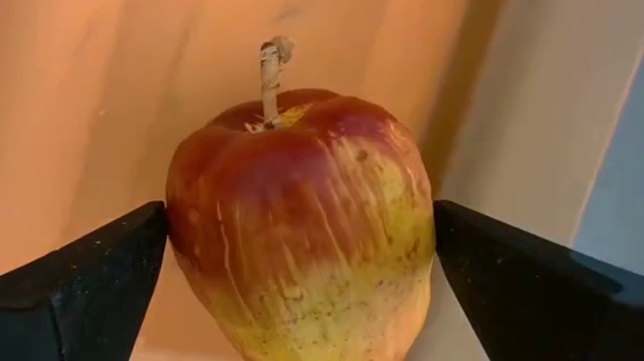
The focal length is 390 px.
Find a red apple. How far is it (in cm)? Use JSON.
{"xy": [299, 221], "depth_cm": 8.2}
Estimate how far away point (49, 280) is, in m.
0.061
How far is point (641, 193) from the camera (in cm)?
20.4
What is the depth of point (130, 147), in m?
0.138
